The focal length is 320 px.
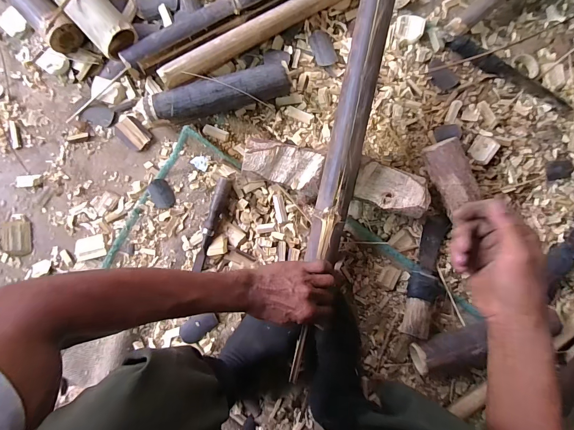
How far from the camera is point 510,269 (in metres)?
0.33

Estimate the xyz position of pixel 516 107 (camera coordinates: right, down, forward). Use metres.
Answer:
(0.440, -0.207, 0.612)

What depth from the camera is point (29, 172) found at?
0.59m

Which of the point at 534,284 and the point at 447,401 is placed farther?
the point at 447,401

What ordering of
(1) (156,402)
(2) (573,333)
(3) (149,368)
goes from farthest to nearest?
(2) (573,333), (3) (149,368), (1) (156,402)

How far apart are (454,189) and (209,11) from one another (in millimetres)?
521

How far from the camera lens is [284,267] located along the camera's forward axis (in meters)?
0.46

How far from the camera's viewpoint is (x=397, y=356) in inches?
23.12

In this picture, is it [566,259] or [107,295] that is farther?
[566,259]

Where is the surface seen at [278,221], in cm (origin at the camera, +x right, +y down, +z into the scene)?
(-1.6, 1.2, 59.5)

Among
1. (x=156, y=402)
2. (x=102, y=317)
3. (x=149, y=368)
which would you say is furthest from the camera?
(x=102, y=317)

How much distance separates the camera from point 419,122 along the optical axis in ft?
2.00

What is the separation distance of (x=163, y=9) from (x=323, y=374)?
0.71 metres

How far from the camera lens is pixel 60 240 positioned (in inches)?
23.31

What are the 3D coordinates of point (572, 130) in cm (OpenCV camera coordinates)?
(54.4, -16.1, 60.9)

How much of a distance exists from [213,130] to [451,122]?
0.45m

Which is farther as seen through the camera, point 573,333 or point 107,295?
point 573,333

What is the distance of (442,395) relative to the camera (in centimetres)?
59.1

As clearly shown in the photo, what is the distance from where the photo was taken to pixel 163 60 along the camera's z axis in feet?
1.83

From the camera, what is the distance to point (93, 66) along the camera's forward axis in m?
0.59

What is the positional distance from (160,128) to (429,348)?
62.3 centimetres

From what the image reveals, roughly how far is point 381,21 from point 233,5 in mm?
255

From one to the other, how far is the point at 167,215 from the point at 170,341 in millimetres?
229
